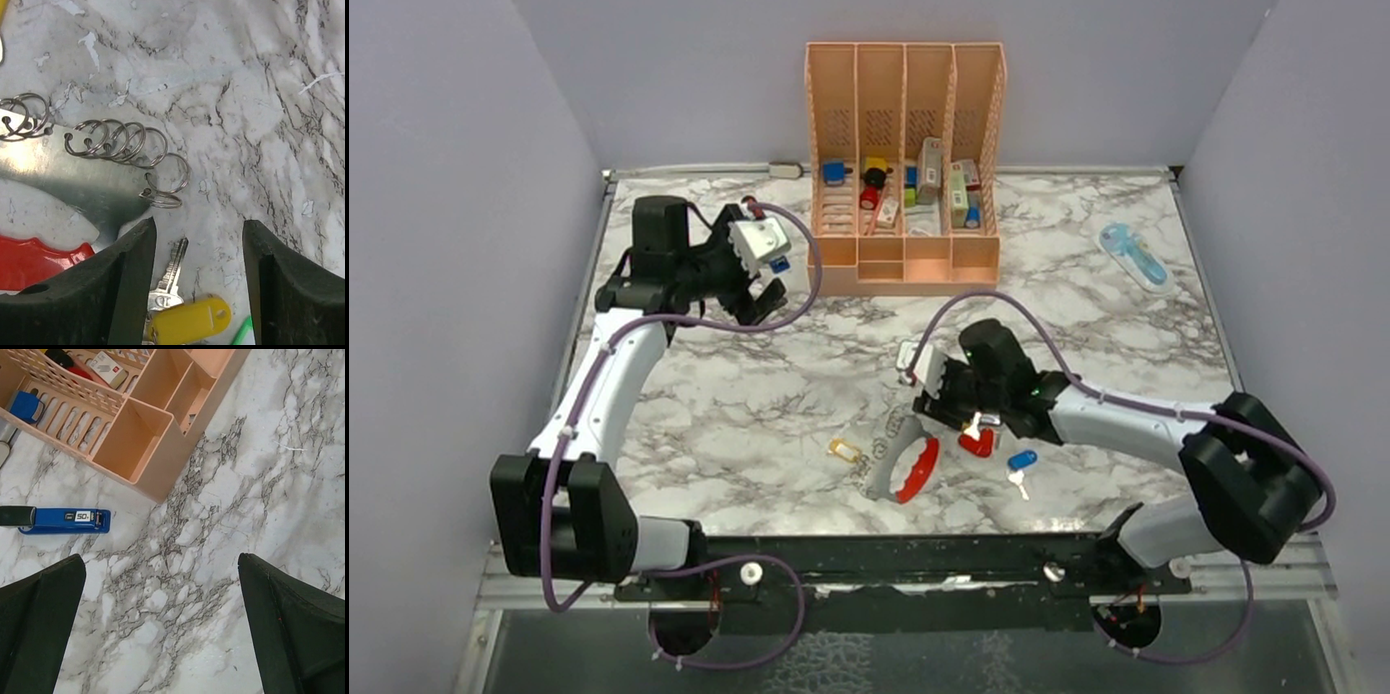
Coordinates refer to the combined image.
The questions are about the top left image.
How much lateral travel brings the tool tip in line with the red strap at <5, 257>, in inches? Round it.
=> 4 inches left
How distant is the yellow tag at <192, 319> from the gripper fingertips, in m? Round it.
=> 0.07 metres
